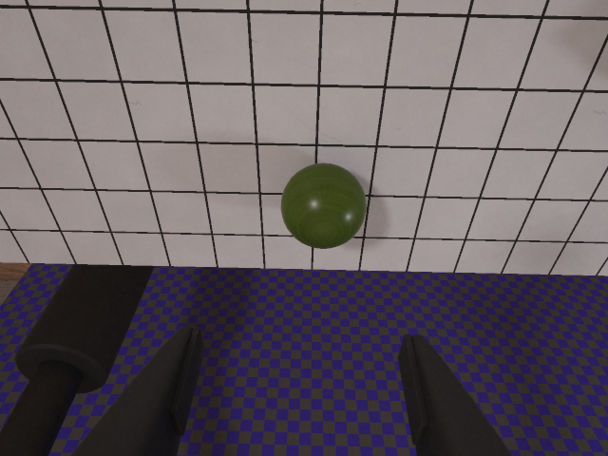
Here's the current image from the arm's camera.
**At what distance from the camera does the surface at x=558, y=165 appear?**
28.5 centimeters

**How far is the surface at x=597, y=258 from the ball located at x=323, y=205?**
25.0 centimeters

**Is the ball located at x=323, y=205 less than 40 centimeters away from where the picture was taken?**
yep

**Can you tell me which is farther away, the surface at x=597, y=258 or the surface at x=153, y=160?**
the surface at x=597, y=258

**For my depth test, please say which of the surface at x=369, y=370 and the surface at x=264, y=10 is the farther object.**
the surface at x=369, y=370

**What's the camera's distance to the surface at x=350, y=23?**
23.0 centimeters

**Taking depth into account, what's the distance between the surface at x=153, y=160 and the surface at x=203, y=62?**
8.0 centimeters

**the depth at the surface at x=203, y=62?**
24.5 centimeters

